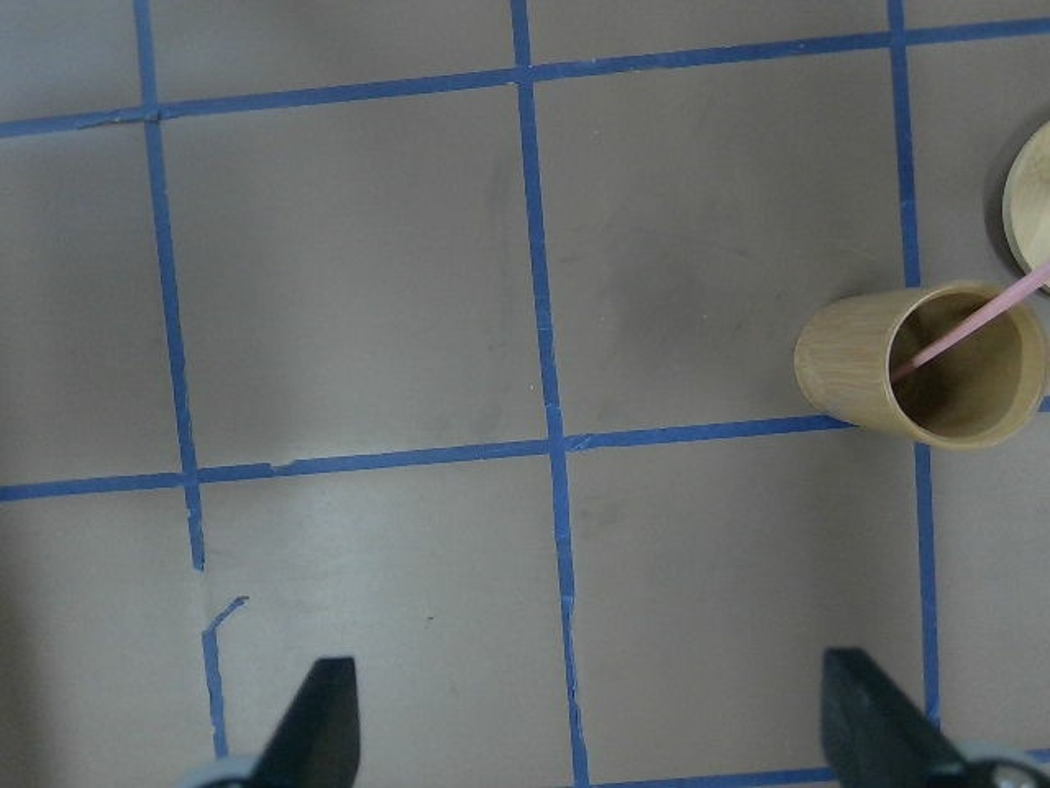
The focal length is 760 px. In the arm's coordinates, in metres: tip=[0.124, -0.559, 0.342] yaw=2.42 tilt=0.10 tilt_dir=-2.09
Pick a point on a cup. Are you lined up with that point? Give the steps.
Cup: at (975, 394)
Where the gripper would land: (560, 477)
Offset right in the picture ≈ 0.223 m
Offset up in the picture ≈ 0.050 m
Picture right, in the arm's axes = (cos(yaw), sin(yaw)) = (cos(2.42), sin(2.42)) = (-0.751, 0.661)
Picture up, in the arm's axes = (-sin(yaw), cos(yaw)) = (-0.661, -0.751)
Move = offset right · picture right + offset up · picture up = 0.223 · (-0.751, 0.661) + 0.050 · (-0.661, -0.751) = (-0.201, 0.110) m
Goal = tip + move = (0.124, -0.559) + (-0.201, 0.110) = (-0.077, -0.449) m
Distance to move = √((-0.201)² + 0.110²) = 0.229 m
Lined up (within 0.02 m)? 0.229 ≥ 0.02, so no
